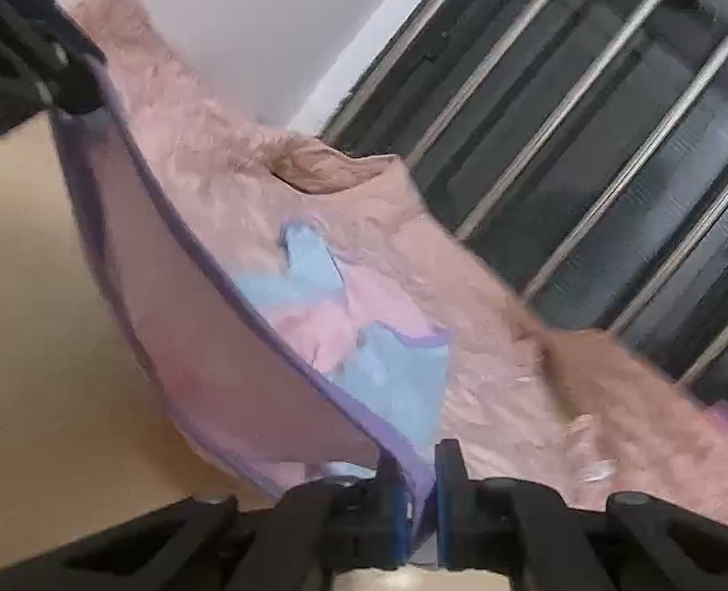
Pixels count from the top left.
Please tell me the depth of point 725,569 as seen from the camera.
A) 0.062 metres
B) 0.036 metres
A) 0.062 metres
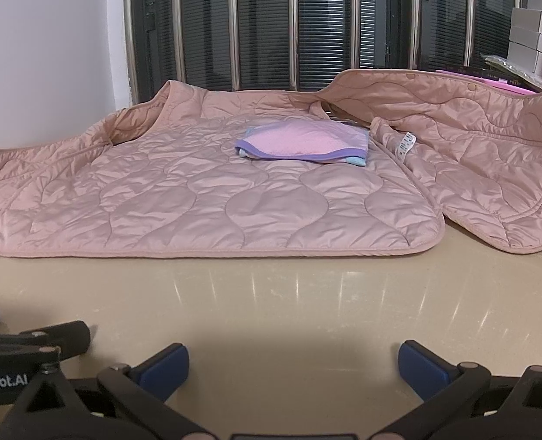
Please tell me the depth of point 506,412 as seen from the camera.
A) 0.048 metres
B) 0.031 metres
A) 0.048 metres
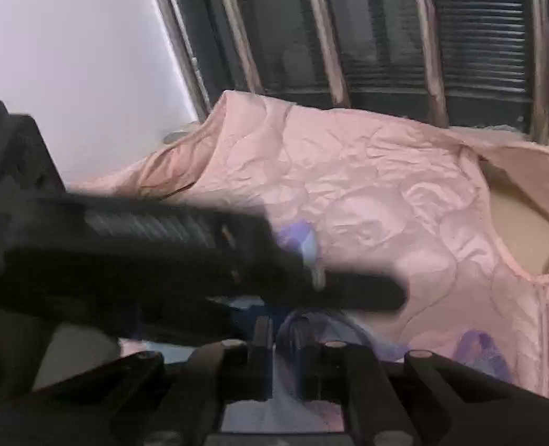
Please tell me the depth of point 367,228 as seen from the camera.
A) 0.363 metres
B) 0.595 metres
A) 0.363 metres
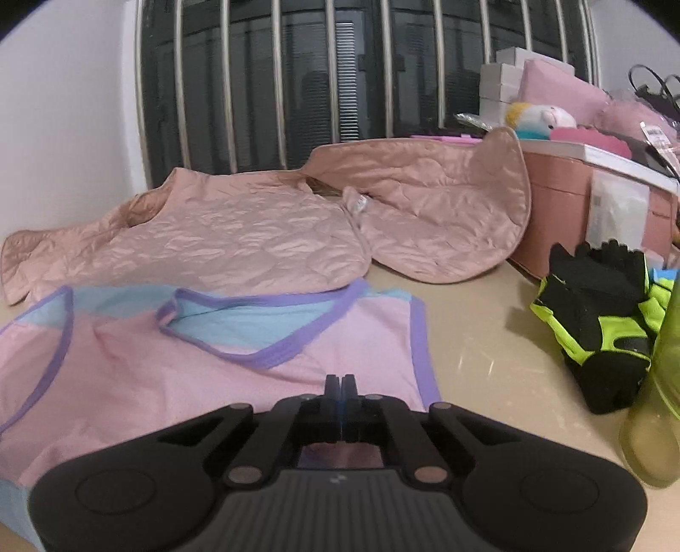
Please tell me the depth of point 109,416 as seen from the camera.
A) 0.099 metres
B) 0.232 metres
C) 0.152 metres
C) 0.152 metres
